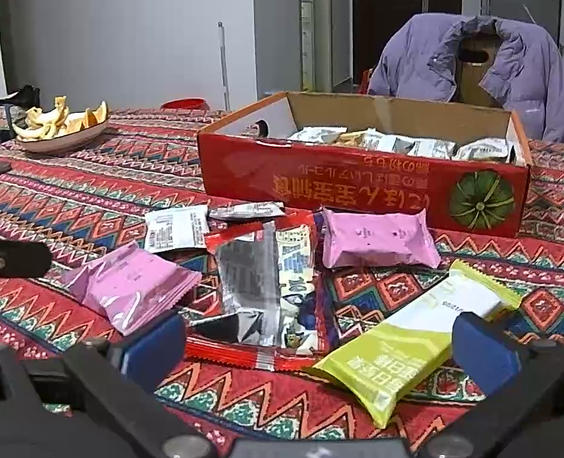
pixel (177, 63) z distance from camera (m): 3.045
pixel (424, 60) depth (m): 1.163
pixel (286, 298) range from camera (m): 0.276
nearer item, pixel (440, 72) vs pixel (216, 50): pixel (440, 72)
